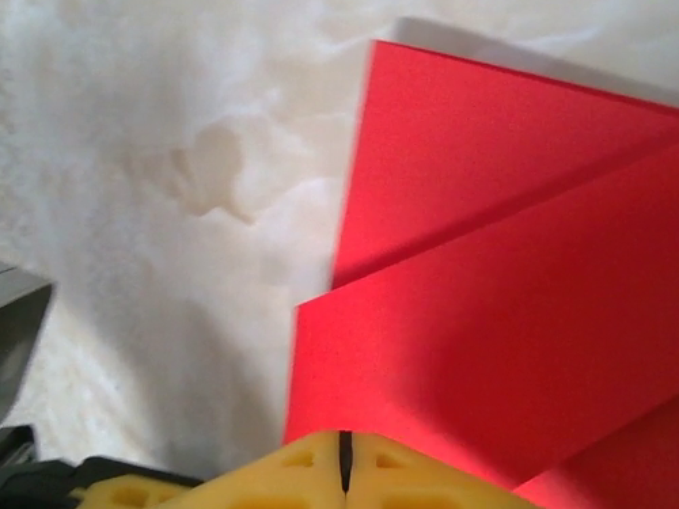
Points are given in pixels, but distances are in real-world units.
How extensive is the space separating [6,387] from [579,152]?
0.467 ft

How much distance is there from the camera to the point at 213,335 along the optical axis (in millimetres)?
169

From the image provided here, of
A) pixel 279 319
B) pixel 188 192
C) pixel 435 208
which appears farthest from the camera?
pixel 188 192

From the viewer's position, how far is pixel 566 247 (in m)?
0.080

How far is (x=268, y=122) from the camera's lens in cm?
13.4

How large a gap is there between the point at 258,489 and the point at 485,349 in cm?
4.5

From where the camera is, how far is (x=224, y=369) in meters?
0.167

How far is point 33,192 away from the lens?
27.8cm

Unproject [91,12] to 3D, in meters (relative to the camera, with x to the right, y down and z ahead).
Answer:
(-0.091, -0.089, 0.196)

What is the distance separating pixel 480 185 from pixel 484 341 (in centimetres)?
2.7

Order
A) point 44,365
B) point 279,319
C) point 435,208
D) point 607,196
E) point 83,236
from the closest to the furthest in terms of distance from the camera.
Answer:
point 607,196, point 435,208, point 279,319, point 83,236, point 44,365

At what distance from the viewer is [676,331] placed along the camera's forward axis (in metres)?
0.070

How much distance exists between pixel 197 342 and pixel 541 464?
12.1 cm

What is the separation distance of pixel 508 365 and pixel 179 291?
122 mm

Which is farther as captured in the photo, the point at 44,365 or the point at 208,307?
the point at 44,365

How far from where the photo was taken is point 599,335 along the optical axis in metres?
0.078

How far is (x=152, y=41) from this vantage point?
168mm

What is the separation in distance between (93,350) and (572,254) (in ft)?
0.761

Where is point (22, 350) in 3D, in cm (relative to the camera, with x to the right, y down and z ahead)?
(-8.1, 2.5, 13.7)

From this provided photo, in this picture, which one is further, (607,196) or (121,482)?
(121,482)

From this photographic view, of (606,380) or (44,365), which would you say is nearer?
(606,380)

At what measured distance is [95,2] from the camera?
192 millimetres

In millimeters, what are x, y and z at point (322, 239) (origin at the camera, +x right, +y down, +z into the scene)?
(-4, -3, 126)
